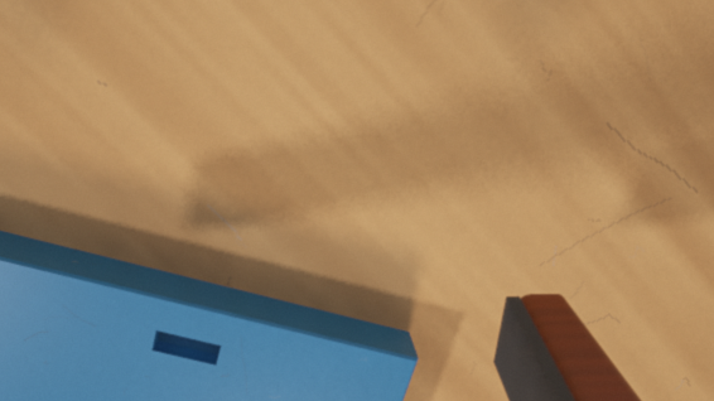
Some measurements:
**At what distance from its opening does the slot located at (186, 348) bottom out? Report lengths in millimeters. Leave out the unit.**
4

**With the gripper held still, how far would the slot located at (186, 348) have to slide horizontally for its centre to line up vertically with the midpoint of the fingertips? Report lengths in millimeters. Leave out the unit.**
20

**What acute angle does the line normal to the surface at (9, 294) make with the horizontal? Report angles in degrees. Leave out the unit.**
90

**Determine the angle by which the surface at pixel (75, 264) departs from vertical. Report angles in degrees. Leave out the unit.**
0

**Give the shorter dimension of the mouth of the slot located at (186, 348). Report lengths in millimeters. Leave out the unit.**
4

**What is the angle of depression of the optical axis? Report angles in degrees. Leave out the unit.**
76

